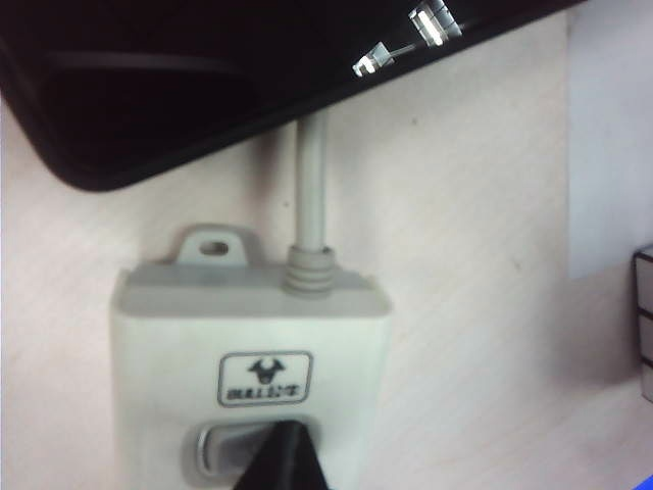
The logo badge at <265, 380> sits 0.012m from the gripper's fingertips.
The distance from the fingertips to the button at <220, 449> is 0.015m.
